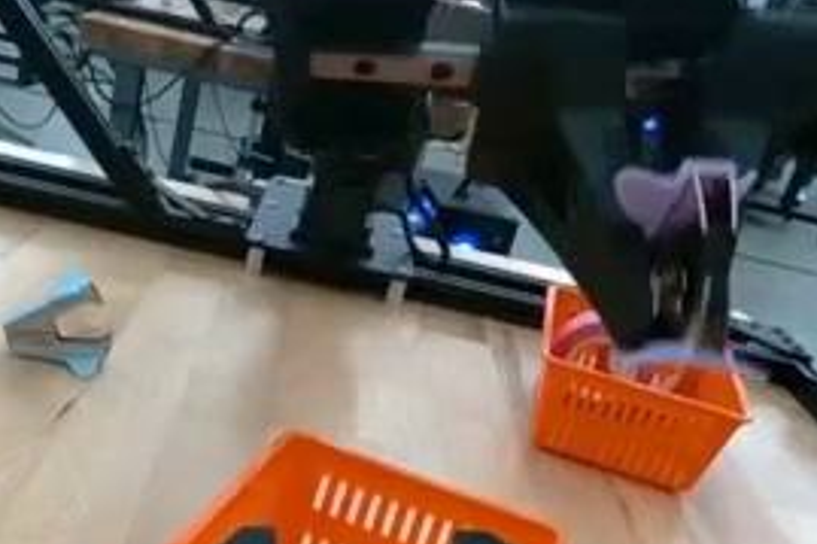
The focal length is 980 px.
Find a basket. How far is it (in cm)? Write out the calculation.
Pixel: (645, 430)
Opposite edges: (546, 361), (718, 452)
Span in the image = sqrt((718 - 546)^2 + (452 - 361)^2) = 195 px
Actual span: about 10.1 cm
Depth = focal length * actual span / span in the image = 980 * 10.1 / 195 = 50.8 cm
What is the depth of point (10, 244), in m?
0.665
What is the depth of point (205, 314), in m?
0.628
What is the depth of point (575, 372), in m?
0.523
